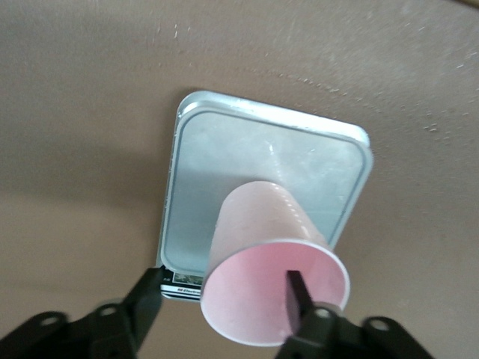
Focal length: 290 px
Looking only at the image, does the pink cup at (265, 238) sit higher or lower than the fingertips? higher
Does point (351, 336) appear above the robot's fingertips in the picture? no
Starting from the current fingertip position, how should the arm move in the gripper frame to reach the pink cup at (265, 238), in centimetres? 2.2 cm to the right / 3.8 cm up / 2.3 cm back
